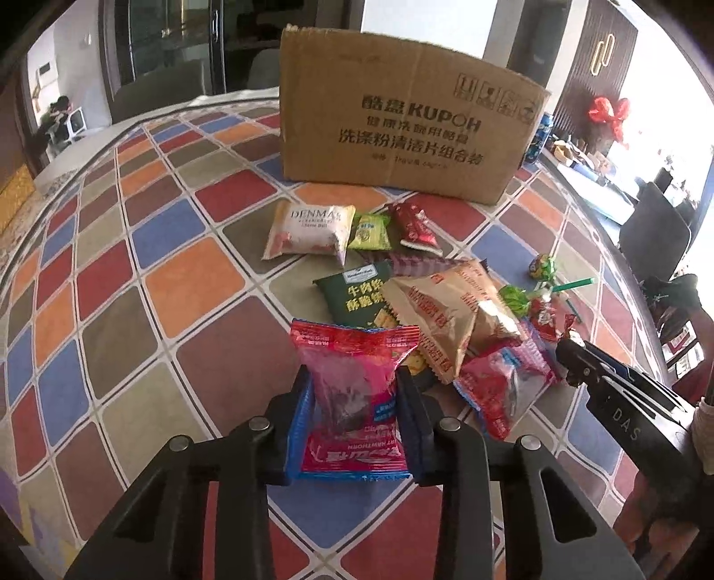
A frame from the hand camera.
Which has the larger distance to the camera, pixel (385, 182) or the pink hawthorn packet at (353, 384)?
Answer: pixel (385, 182)
Which has the larger distance to the camera, pixel (260, 246) or pixel (371, 191)?
Answer: pixel (371, 191)
Which has the larger distance to the camera, pixel (339, 127) or pixel (471, 377)?
Answer: pixel (339, 127)
Which has the larger distance to the camera, pixel (380, 300) or pixel (546, 130)?
Answer: pixel (546, 130)
